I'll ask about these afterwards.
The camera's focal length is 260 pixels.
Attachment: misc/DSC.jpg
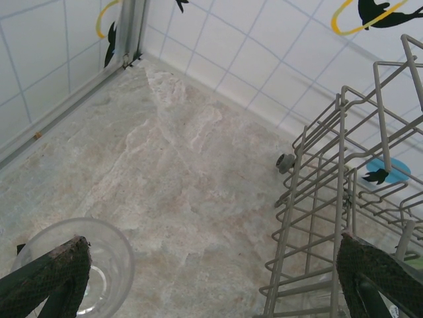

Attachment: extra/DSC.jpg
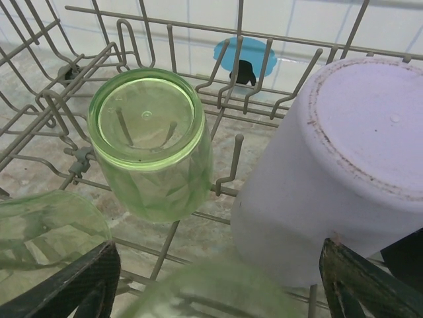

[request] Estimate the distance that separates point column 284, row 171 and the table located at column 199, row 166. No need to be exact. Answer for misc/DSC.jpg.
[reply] 141 millimetres
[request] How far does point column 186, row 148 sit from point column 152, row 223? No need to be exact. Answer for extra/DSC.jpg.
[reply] 130 millimetres
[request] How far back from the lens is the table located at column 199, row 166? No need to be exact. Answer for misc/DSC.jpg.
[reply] 396 millimetres
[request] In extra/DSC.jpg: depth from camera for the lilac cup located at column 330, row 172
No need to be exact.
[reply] 76 millimetres
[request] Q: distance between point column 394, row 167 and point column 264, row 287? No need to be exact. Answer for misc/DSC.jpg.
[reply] 378 millimetres
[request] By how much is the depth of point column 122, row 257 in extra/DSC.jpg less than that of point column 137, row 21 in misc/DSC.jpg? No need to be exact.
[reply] 238 millimetres
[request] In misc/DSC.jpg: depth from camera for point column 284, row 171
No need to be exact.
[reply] 423 millimetres
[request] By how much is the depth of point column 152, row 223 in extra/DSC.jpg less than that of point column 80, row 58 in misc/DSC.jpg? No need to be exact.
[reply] 170 millimetres
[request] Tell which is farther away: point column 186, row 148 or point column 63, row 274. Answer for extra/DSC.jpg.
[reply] Point column 186, row 148
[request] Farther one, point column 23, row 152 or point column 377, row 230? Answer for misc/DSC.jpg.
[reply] Point column 377, row 230
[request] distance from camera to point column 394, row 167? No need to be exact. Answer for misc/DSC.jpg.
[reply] 507 millimetres
